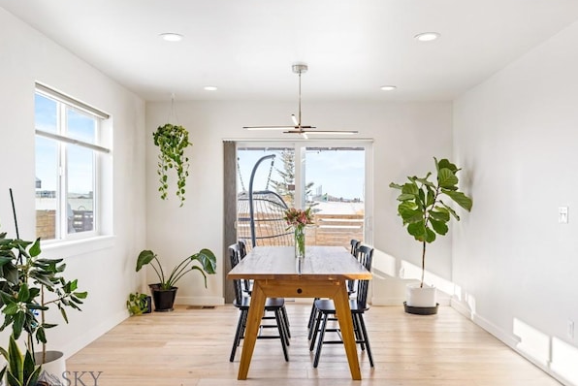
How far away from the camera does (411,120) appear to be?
19.2ft

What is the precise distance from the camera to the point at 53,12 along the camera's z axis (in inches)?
123

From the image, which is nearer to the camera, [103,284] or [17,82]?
[17,82]

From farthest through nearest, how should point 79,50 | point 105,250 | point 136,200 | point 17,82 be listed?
1. point 136,200
2. point 105,250
3. point 79,50
4. point 17,82

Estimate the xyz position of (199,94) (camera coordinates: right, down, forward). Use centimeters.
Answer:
(-98, -107, 548)

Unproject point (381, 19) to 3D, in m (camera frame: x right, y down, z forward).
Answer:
(0.59, -1.10, 3.20)

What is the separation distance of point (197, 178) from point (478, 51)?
3361 mm

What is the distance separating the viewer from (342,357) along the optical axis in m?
3.79

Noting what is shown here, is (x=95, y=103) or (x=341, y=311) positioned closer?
(x=341, y=311)

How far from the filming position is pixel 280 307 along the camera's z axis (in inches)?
147

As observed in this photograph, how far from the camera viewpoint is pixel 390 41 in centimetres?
362

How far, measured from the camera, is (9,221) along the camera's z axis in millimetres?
3134

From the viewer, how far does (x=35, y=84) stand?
352 centimetres

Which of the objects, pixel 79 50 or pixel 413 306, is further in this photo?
pixel 413 306

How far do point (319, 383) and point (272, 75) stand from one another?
272 centimetres

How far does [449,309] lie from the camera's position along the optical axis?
5.52 metres

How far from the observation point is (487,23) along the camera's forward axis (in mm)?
3257

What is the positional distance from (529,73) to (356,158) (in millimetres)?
2468

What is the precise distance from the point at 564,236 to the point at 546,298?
518 millimetres

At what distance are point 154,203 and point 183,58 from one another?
2.25 meters

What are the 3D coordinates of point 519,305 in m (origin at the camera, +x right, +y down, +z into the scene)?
(1.84, 0.90, 3.99)

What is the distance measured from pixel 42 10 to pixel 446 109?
14.2 ft

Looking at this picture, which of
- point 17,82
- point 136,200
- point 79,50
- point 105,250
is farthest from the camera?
point 136,200
